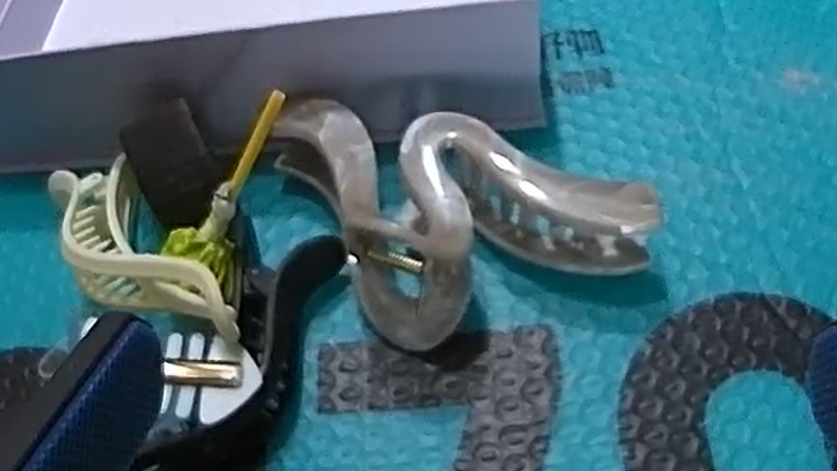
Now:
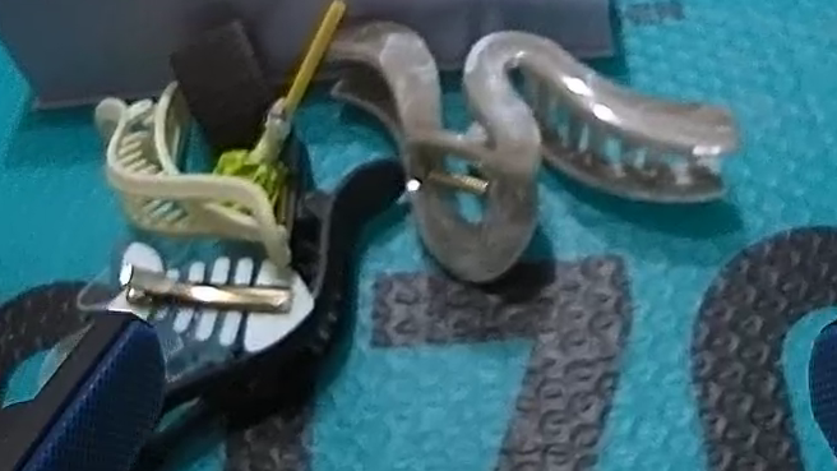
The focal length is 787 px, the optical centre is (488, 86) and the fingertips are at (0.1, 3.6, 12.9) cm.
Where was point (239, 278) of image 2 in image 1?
[192, 353]
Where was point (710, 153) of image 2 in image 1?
[635, 230]
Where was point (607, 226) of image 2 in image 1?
[538, 296]
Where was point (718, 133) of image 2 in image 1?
[643, 211]
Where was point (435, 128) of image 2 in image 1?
[372, 212]
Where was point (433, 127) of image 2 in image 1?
[370, 210]
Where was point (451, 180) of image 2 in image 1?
[388, 259]
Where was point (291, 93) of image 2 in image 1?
[236, 176]
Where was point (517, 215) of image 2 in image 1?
[451, 290]
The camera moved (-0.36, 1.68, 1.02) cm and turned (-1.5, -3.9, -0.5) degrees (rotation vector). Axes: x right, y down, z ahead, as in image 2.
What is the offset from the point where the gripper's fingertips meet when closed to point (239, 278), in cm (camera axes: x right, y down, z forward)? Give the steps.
Same point in image 1: (192, 353)
Lens distortion: too large to triangulate
Depth by eye ≈ 18.9 cm
Right of the camera ≈ -6.3 cm
Down from the camera ≈ 4.9 cm
From the fingertips = (right, down, depth) - fingertips = (-6.3, 4.9, 18.9) - (0.1, 3.6, 12.9) = (-6.4, 1.3, 6.0) cm
Between the fingers? no
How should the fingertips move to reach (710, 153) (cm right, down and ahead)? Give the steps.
Same point in image 1: (635, 230)
Lens distortion: small
Corrected for the turn = (635, 230) rotated by (1.5, 3.9, 0.5) degrees = (689, 212)
Disparity in y = 212 - 153 = 59 px
Pixels from centre = 212 - 86 = 126 px
Depth = (focal length · move down - pixels from centre · move ahead) / disparity = (787 · 1.68 - 126 · 1.02) / 59 = (1322.16 - 128.52) / 59 = 1193.64 / 59 = 20.2 cm
Right of the camera ≈ 5.9 cm
Down from the camera ≈ 1.8 cm
From the fingertips = (right, down, depth) - fingertips = (5.9, 1.8, 20.2) - (0.1, 3.6, 12.9) = (5.8, -1.8, 7.3) cm
Between the fingers? no
